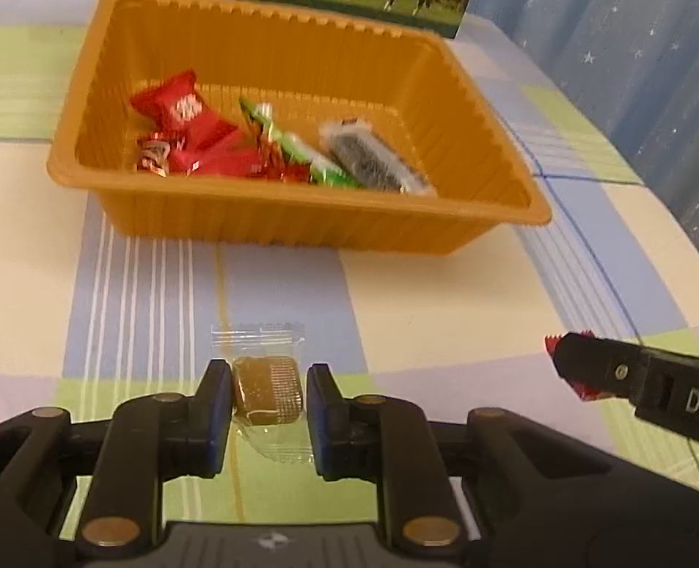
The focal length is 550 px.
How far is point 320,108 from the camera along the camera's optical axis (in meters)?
0.42

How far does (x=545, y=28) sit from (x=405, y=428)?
0.90m

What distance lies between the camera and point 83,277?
25.9 cm

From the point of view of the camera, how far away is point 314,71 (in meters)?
0.41

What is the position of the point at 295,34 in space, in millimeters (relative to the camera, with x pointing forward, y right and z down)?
(386, -38, -190)

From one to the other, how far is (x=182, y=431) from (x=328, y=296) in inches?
8.34

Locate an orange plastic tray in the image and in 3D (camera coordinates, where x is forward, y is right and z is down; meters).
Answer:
(469, 210), at (0.289, 0.065, -0.039)

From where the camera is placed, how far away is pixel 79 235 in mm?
274

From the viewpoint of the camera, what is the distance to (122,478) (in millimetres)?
70

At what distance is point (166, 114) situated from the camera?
12.72 inches

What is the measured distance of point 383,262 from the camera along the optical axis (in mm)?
335

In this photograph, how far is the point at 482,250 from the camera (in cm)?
37.4

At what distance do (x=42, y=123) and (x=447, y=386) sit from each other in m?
0.31

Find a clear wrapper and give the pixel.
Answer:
(268,390)

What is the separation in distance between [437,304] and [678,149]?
1011 mm

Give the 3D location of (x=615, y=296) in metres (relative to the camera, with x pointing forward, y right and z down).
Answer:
(0.389, 0.207, 0.013)

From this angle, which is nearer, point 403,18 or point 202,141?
point 202,141

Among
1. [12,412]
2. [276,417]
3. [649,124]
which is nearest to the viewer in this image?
[276,417]

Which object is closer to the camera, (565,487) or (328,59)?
(565,487)
